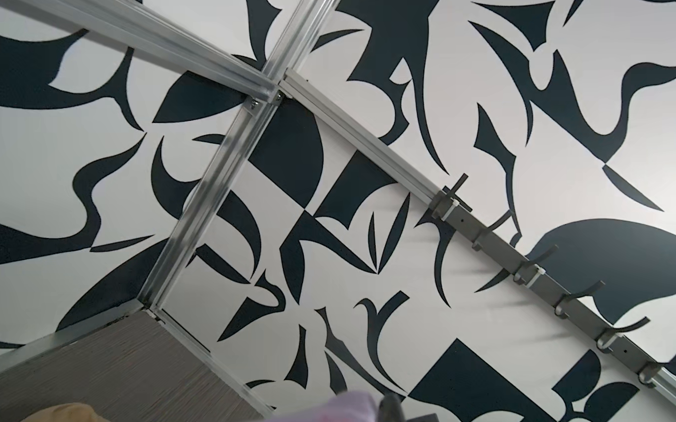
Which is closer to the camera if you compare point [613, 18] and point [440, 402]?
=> Point [613, 18]
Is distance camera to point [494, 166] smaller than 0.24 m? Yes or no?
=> No
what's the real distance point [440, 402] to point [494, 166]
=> About 0.381 m
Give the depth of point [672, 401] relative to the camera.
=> About 0.424 m
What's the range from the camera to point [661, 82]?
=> About 0.420 m
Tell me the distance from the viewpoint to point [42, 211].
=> About 0.391 m
